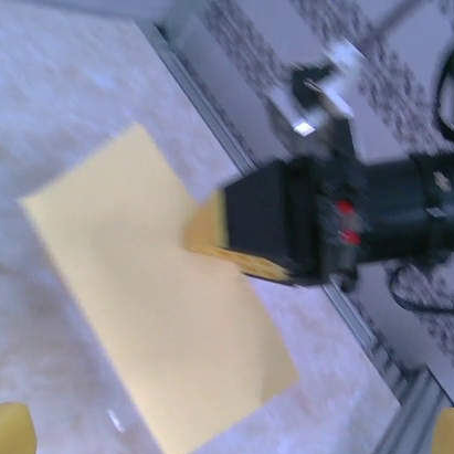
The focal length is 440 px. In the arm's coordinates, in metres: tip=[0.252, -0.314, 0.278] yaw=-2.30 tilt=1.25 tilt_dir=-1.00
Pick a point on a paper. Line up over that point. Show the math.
Paper: at (160, 320)
Going straight down, the gripper lands: below the picture
Gap right in the picture ~ 0.041 m
Gap up in the picture ~ 0.106 m
Picture right, in the arm's axes = (cos(yaw), sin(yaw)) = (cos(-2.30), sin(-2.30)) = (-0.666, -0.746)
Picture up, in the arm's axes = (-sin(yaw), cos(yaw)) = (0.746, -0.666)
Move = gap right * picture right + gap up * picture up = 0.041 * (-0.666, -0.746) + 0.106 * (0.746, -0.666) = (0.052, -0.101) m
New position = tip + move = (0.252, -0.314) + (0.052, -0.101) = (0.304, -0.415) m
Distance to move = sqrt(0.052**2 + (-0.101)**2) = 0.114 m
Lined up to begin with (within 0.02 m)? 0.114 >= 0.02, so no
